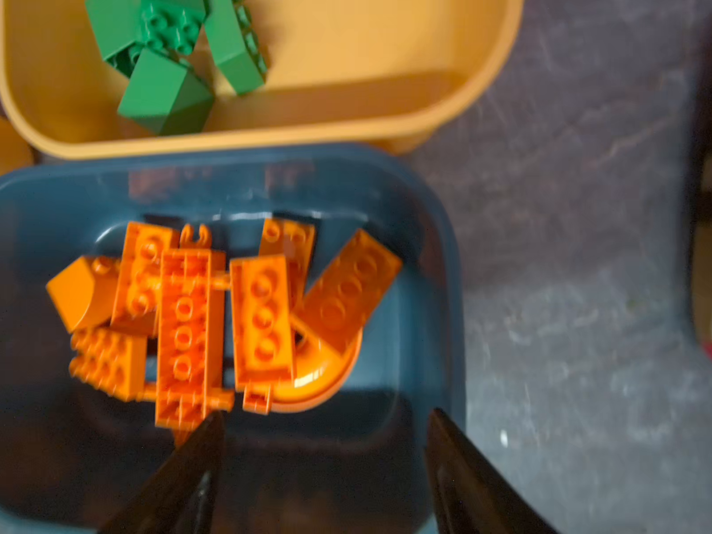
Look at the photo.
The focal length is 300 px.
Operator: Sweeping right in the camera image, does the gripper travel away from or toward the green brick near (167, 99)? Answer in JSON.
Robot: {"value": "away from"}
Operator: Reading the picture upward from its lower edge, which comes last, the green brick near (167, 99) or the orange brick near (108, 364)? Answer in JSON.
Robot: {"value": "the green brick"}
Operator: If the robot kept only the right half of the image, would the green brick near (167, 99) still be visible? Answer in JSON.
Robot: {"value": "no"}
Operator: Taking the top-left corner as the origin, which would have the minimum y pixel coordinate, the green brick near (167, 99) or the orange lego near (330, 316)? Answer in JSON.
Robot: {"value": "the green brick"}
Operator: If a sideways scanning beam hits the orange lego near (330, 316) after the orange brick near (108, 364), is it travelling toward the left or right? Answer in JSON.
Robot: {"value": "right"}
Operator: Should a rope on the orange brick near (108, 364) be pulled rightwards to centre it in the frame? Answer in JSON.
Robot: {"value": "yes"}
